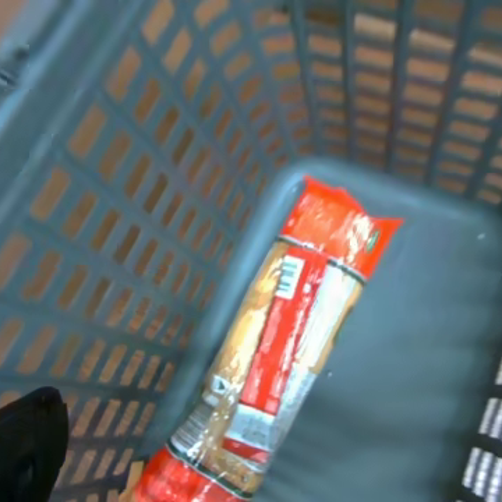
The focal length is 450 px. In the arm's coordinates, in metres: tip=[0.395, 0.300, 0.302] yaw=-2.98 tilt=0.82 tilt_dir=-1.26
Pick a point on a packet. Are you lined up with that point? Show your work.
Packet: pixel (208, 467)
Spot straight below the gripper: (351, 418)
Error right in the image ≈ -0.103 m
Error up in the image ≈ -0.035 m
Image right, in the arm's axes = (cos(yaw), sin(yaw)) = (cos(-2.98), sin(-2.98)) = (-0.987, -0.161)
Image up, in the arm's axes = (-sin(yaw), cos(yaw)) = (0.161, -0.987)
Move = error right × image right + error up × image up = -0.103 × (-0.987, -0.161) + (-0.035) × (0.161, -0.987) = (0.096, 0.051) m
Target = tip + move = (0.395, 0.300) + (0.096, 0.051) = (0.491, 0.351) m
Distance to move = √(0.096² + 0.051²) = 0.109 m
Lined up (within 0.02 m)? 0.109 ≥ 0.02, so no
